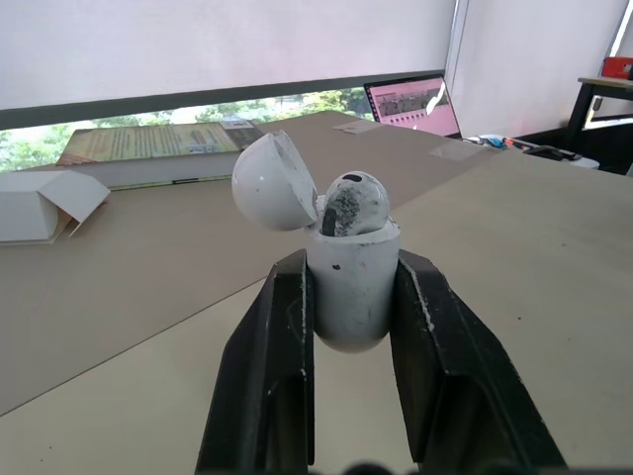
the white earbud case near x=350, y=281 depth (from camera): 7.9 centimeters
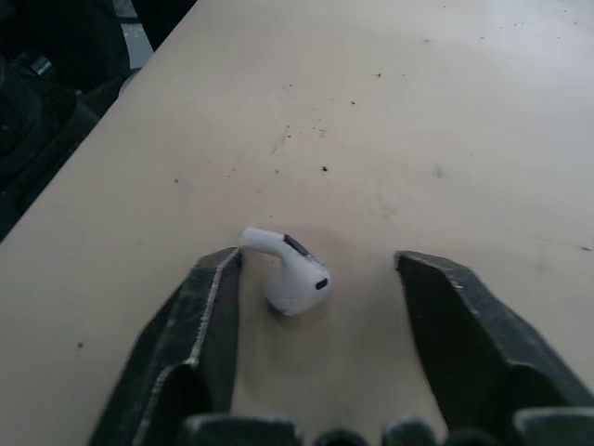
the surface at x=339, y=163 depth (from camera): 12.8 centimeters
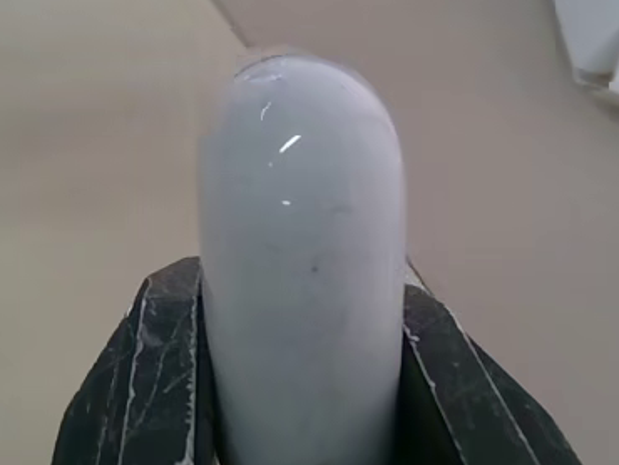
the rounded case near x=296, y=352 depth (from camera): 6.4 centimeters
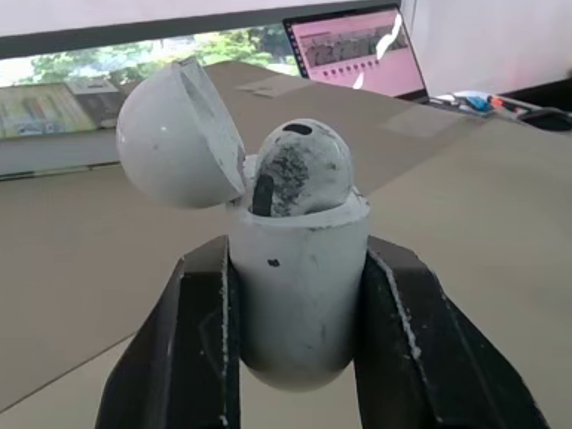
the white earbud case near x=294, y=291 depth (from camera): 7.9 centimeters
